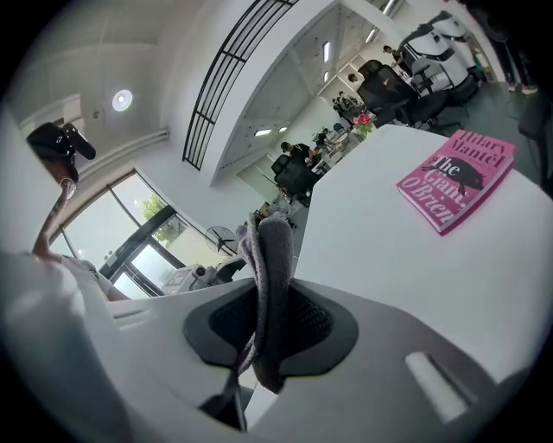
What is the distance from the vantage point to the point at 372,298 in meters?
0.170

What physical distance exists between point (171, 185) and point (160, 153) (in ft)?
4.585

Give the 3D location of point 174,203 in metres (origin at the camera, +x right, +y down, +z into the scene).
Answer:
(-2.529, -0.302, 2.804)

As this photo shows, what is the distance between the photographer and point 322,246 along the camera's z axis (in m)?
0.394

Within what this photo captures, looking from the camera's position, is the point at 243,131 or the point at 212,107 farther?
the point at 243,131

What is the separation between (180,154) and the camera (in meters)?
3.482

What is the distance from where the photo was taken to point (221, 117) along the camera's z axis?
2.344m

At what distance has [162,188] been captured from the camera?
2.755 m

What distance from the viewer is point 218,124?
2.457m

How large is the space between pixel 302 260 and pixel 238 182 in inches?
175.88

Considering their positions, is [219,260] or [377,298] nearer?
[377,298]

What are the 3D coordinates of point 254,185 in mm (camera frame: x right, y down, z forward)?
(-802, -1150, 4857)

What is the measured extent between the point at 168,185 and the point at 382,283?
13.728ft

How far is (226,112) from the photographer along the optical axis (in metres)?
2.259

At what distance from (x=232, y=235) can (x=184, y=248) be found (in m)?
1.212

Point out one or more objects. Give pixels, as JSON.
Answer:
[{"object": "pink book", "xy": [458, 177]}, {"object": "folded grey cloth", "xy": [269, 294]}]

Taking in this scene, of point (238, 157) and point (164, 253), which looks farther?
point (238, 157)

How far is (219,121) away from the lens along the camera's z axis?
2415 millimetres
